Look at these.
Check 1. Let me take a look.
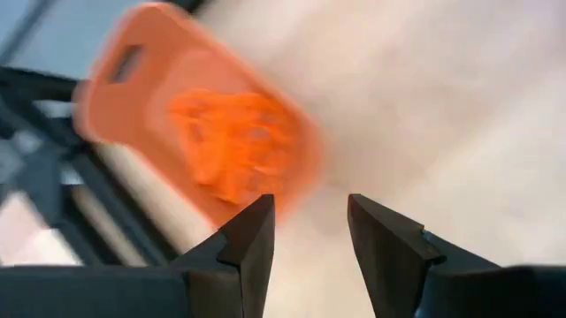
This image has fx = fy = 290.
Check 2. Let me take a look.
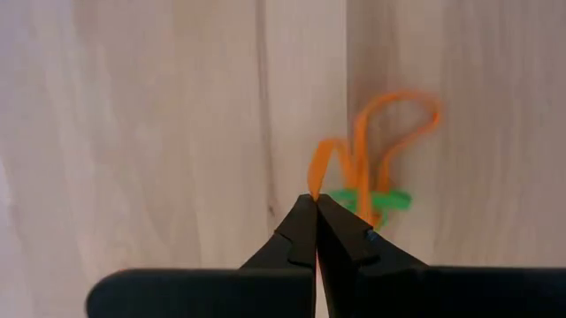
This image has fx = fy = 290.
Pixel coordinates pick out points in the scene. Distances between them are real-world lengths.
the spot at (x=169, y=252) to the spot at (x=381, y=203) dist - 13.7 centimetres
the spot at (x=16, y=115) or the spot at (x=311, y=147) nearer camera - The spot at (x=311, y=147)
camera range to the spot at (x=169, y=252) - 18.7 centimetres
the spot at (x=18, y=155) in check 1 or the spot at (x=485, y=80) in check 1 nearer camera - The spot at (x=485, y=80) in check 1
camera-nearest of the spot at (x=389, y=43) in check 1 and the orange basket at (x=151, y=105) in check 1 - The spot at (x=389, y=43) in check 1
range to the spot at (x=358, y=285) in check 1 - 21.7 centimetres
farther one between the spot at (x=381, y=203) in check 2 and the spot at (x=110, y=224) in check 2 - The spot at (x=110, y=224) in check 2
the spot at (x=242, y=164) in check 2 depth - 16.6 centimetres
